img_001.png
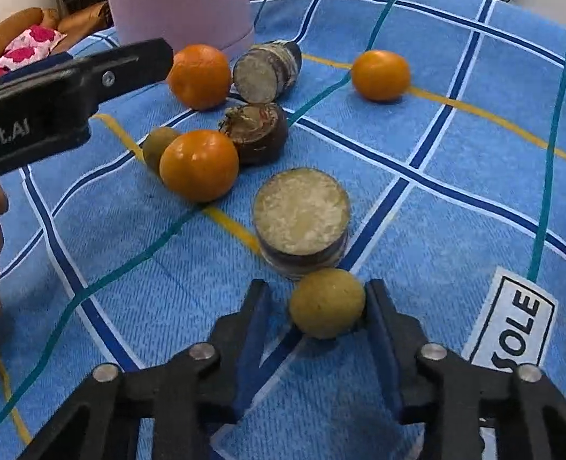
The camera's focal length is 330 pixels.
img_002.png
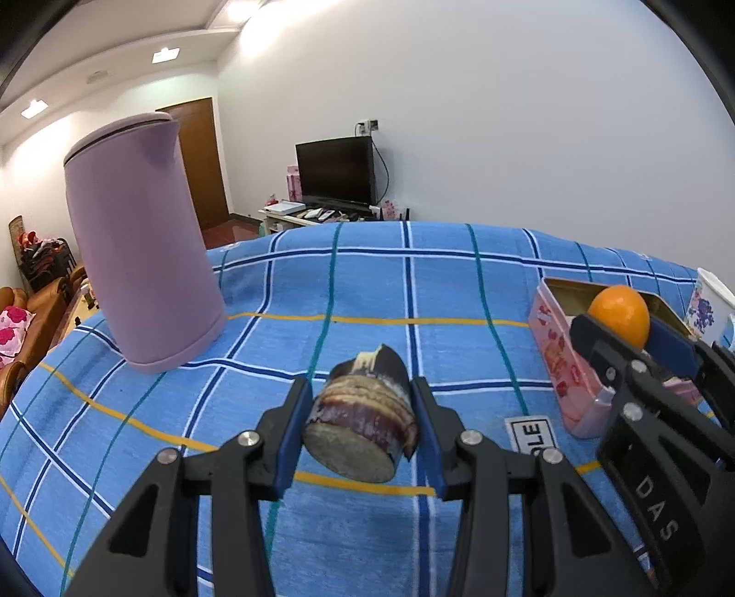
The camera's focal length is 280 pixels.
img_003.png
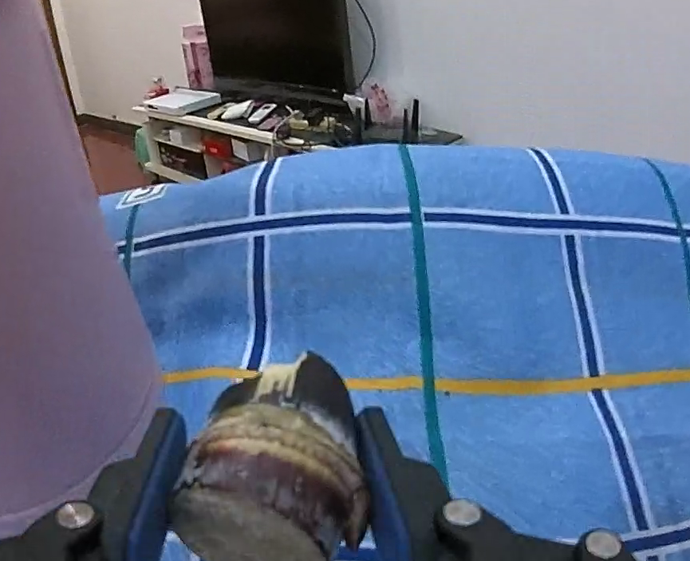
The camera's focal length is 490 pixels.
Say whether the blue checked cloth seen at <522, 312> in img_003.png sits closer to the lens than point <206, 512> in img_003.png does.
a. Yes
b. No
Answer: b
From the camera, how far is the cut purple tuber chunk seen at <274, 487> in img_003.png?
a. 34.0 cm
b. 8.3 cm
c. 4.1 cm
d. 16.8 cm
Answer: b
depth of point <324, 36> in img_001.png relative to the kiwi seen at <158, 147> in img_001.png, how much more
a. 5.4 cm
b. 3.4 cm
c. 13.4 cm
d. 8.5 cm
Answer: d
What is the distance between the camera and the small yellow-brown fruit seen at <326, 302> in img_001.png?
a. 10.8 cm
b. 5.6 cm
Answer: a
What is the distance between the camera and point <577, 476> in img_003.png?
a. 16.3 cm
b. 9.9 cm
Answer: a
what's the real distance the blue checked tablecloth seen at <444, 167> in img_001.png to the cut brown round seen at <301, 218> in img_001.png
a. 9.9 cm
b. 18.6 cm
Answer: a
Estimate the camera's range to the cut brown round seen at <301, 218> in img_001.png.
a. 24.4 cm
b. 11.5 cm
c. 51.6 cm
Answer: b
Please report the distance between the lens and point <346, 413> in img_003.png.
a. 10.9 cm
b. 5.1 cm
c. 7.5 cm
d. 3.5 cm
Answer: a
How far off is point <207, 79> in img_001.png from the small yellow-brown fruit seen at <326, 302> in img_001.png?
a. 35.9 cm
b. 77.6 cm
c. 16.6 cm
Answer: c
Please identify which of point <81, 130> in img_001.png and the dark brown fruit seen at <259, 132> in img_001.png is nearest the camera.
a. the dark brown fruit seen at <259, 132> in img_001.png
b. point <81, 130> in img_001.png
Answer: b
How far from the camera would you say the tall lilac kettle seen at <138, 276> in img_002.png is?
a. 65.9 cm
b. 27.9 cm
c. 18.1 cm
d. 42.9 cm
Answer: c
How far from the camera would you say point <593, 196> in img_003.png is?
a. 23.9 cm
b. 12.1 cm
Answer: a
